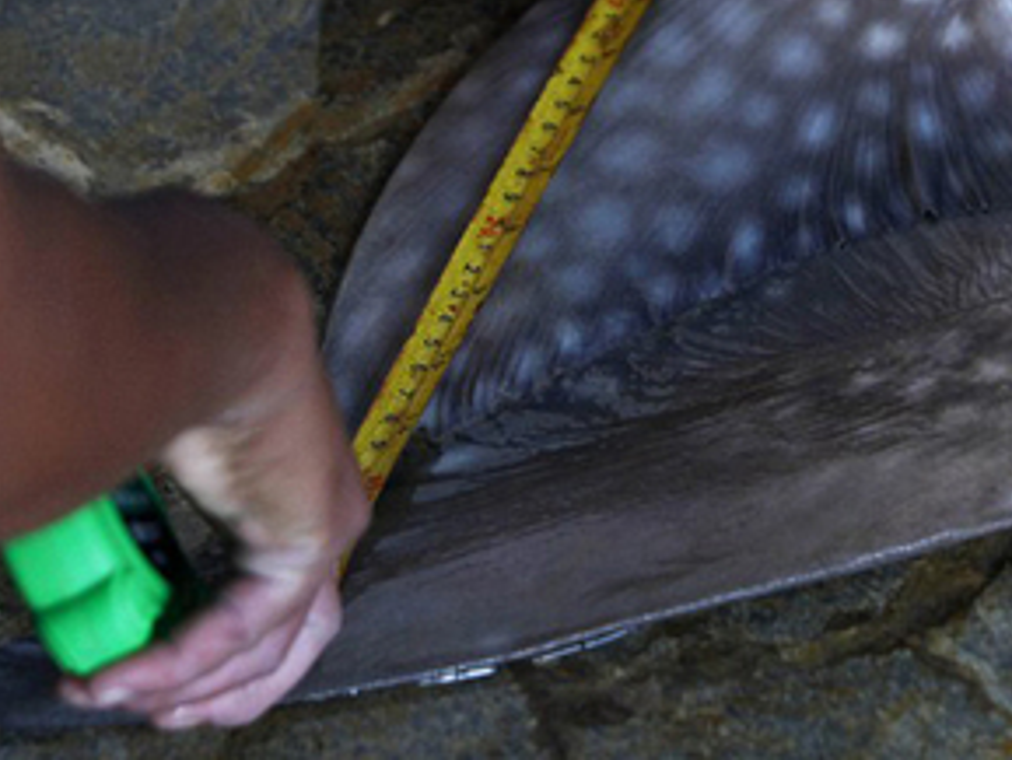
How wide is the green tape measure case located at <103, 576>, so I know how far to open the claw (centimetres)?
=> 6.0 centimetres
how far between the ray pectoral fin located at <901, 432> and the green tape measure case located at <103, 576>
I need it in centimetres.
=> 37.1 centimetres
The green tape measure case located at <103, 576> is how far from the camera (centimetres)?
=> 126.6 centimetres
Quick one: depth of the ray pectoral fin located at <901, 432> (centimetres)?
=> 151.5 centimetres
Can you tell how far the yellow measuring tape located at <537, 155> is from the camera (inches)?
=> 65.8 inches
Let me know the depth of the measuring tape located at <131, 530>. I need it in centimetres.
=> 129.8 centimetres
